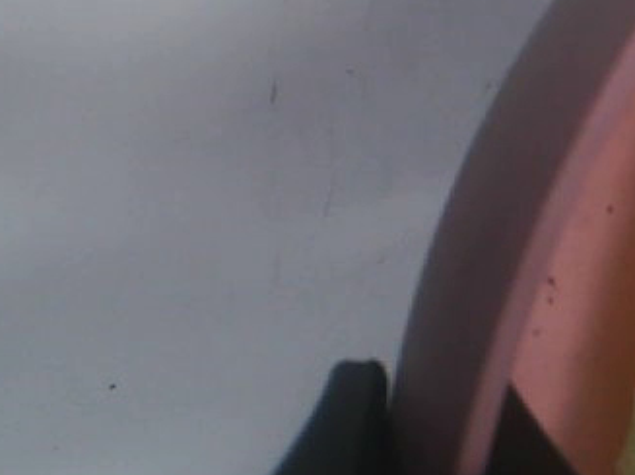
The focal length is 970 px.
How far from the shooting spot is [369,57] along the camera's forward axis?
293 mm

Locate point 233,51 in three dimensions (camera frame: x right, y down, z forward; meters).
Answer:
(-0.023, -0.052, 0.270)

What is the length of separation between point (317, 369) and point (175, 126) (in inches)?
4.03

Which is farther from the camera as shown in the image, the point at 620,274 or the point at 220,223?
the point at 220,223

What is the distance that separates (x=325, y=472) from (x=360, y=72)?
0.216 meters

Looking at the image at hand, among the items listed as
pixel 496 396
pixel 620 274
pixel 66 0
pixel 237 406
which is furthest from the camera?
pixel 237 406

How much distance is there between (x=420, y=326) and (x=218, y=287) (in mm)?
205

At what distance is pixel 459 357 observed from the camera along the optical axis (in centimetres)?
8.8

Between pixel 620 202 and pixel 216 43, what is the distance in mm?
164

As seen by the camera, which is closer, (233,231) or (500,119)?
(500,119)

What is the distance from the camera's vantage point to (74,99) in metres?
0.254

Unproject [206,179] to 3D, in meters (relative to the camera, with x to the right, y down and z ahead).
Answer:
(-0.031, -0.017, 0.281)

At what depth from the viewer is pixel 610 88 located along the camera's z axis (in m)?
0.081

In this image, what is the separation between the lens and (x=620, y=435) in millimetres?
133

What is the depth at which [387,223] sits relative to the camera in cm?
32.1

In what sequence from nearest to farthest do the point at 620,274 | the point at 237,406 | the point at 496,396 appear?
the point at 496,396
the point at 620,274
the point at 237,406

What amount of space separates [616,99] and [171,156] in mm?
203

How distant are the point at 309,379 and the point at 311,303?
0.028 m

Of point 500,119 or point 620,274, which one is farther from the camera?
point 620,274

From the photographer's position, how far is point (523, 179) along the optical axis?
8.5 centimetres

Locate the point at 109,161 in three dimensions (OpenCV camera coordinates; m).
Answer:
(-0.055, -0.020, 0.265)

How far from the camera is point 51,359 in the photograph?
27.8cm

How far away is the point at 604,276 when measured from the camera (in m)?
0.127
